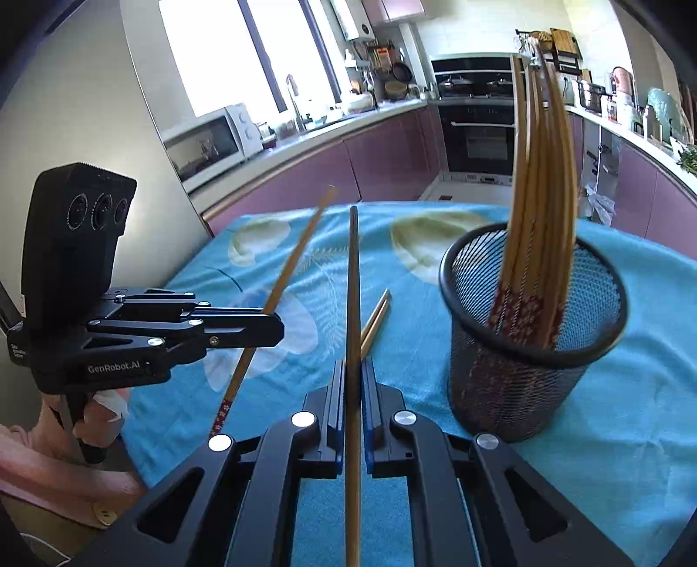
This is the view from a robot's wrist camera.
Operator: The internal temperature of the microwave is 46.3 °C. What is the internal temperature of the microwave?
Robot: 46.3 °C
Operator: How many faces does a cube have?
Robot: A cube has six faces.
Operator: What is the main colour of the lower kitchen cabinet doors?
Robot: Purple
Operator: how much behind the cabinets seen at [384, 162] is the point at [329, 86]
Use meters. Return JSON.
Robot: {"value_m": 0.44}
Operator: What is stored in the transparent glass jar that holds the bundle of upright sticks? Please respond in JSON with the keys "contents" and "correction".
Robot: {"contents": "wooden chopsticks", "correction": "The container is a dark mesh holder, not a transparent glass jar."}
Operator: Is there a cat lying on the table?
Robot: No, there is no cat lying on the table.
